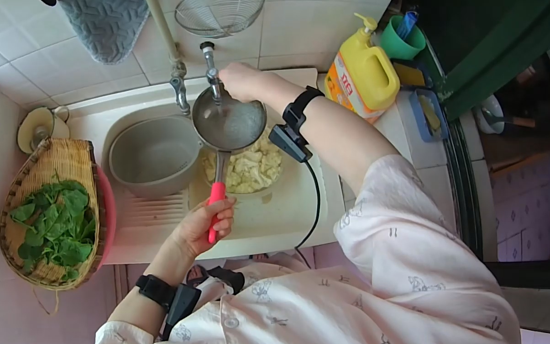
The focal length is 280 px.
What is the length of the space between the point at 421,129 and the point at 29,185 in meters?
0.943

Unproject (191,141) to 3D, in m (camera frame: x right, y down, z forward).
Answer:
(-0.247, -0.094, 0.809)

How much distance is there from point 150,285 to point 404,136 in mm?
591

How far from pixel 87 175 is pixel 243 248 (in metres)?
0.399

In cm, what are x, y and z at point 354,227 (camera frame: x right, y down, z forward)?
(8.8, 5.8, 29.3)

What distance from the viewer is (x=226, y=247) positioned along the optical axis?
63.7 centimetres

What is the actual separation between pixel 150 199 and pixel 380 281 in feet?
2.027

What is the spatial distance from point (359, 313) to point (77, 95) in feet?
2.679

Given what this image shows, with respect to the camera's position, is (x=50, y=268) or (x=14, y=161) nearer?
(x=50, y=268)

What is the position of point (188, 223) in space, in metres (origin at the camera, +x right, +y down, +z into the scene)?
(-0.139, 0.085, 0.433)

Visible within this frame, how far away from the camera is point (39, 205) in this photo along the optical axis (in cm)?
49.6

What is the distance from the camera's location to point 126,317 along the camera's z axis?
0.327 metres

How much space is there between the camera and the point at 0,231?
0.414m

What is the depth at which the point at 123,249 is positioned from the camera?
61.3 cm

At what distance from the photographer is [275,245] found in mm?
663

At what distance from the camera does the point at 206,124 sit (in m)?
0.631

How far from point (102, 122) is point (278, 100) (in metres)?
0.554

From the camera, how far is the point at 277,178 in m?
0.802

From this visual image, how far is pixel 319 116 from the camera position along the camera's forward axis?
1.161 ft
